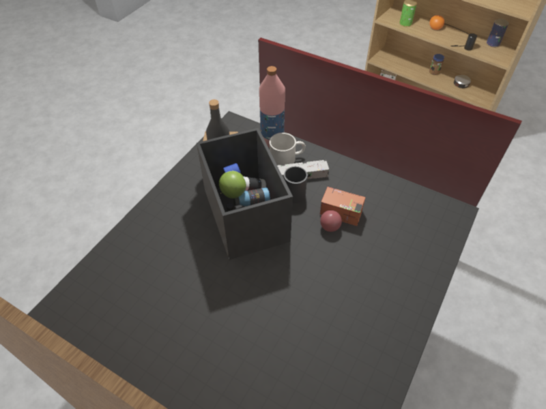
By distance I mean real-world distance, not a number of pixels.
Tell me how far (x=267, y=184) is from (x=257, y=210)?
0.25m

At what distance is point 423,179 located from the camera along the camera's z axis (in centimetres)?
191.1

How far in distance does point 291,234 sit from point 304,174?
0.22 metres

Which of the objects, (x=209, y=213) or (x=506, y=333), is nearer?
(x=209, y=213)

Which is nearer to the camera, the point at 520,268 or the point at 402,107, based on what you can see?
the point at 402,107

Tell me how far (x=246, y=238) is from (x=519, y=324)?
1.34 metres

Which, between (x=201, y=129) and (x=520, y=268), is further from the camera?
(x=201, y=129)

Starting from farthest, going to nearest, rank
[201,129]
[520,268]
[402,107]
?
1. [201,129]
2. [520,268]
3. [402,107]

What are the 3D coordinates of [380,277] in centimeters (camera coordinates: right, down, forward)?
(31.7, 21.6, 136.8)

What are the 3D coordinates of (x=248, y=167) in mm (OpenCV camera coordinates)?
(-82, -126, 1566)

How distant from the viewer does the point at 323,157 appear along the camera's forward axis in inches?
66.23

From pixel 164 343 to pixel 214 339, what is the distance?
135 mm

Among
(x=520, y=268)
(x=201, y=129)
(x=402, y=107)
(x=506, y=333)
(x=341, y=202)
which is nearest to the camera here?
(x=341, y=202)

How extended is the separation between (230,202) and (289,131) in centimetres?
70.1

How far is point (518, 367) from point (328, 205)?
3.608 feet

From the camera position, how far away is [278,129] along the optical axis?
1655 millimetres

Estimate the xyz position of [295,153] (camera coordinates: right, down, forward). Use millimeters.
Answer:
(79, -180, 1643)

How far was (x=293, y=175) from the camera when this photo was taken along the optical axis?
155.0cm

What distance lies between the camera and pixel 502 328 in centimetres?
195.3

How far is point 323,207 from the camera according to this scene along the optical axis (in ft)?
4.85

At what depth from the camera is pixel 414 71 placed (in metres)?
2.66

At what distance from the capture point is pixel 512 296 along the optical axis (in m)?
2.05

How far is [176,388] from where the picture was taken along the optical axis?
1.17 meters
